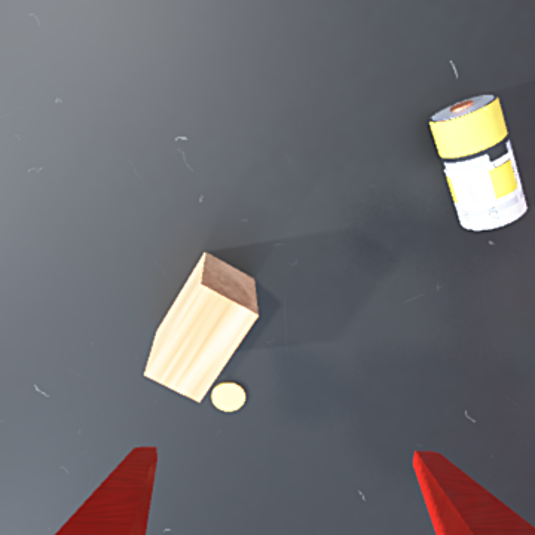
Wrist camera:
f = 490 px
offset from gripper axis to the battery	85 millimeters to the right, 56 millimeters up
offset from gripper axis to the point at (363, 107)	43 millimeters to the right, 75 millimeters up
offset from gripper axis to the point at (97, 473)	93 millimeters to the left, 128 millimeters down
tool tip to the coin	145 millimeters
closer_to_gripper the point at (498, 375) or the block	the block
